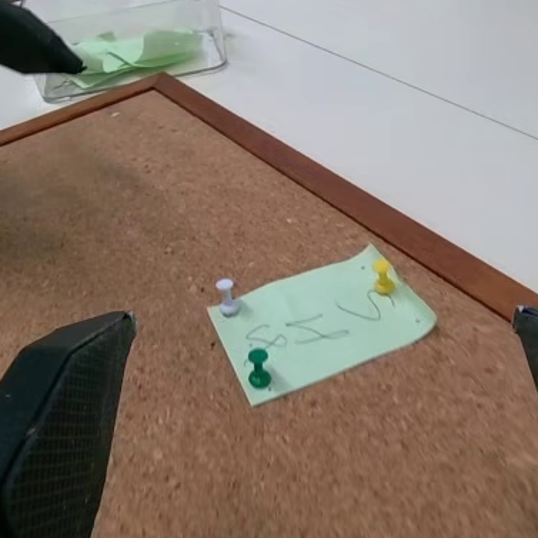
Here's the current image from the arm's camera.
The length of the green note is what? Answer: 75 millimetres
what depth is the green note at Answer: 211 millimetres
